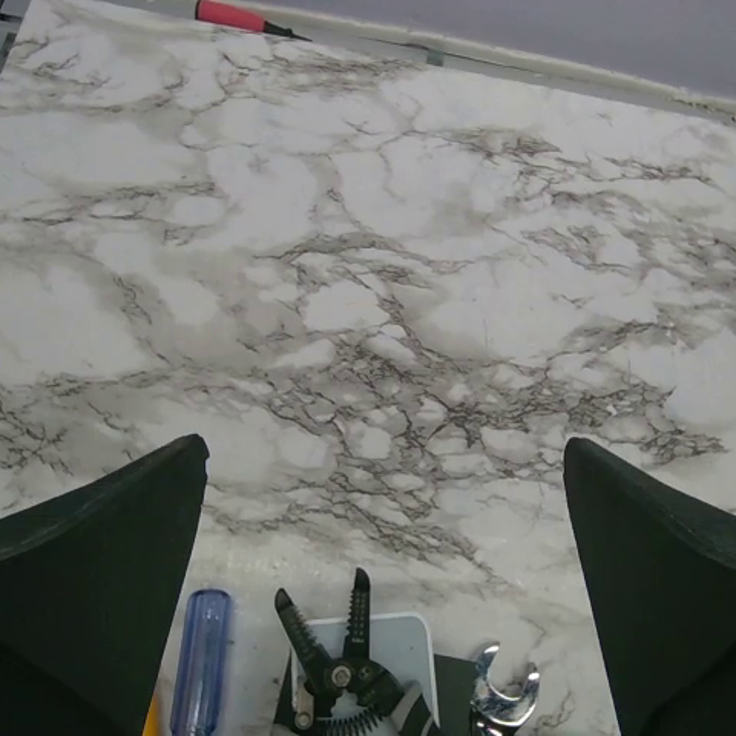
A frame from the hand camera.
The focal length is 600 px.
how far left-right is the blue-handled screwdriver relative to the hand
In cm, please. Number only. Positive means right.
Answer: -10.0
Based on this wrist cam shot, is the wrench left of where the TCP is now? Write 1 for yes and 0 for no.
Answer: 0
